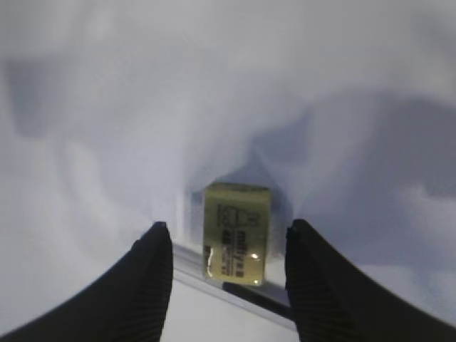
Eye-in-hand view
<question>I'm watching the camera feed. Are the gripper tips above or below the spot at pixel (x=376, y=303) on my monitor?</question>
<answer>above</answer>
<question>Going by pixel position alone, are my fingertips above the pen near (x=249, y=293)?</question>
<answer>yes</answer>
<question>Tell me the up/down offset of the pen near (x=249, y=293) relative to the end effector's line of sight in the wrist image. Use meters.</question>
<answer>down 0.029</answer>
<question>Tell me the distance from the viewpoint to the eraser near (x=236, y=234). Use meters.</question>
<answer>0.116</answer>
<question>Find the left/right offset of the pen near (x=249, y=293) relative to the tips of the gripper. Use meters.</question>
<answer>right 0.009</answer>
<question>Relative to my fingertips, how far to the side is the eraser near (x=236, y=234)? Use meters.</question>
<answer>right 0.003</answer>
